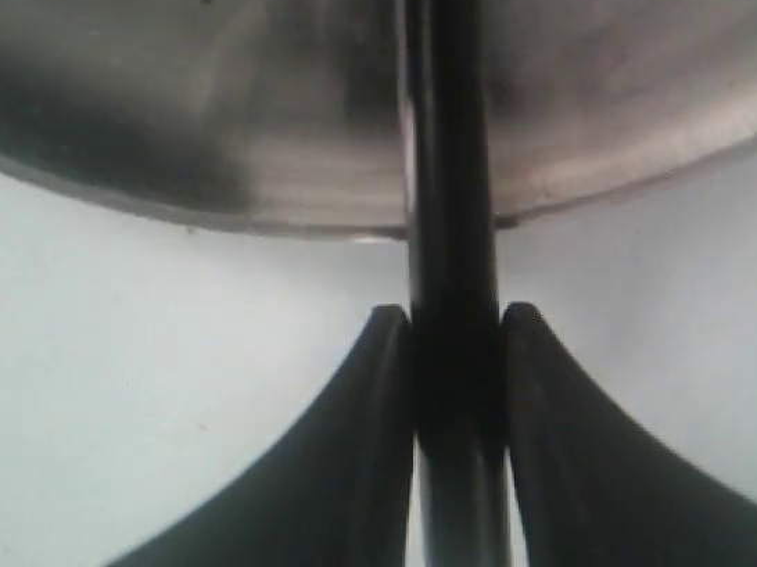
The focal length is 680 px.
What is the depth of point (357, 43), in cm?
12.2
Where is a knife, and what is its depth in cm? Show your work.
Pixel: (447, 193)
Edges: (408, 237), (494, 232)
Size in pixels = √((494 − 408)² + (237 − 232)²) = 86 px
True size ≈ 1.4 cm
Distance = focal length × true size ÷ size in pixels = 680 × 1.4 ÷ 86 = 11.1 cm
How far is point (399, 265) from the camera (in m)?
0.143
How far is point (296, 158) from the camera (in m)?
0.130
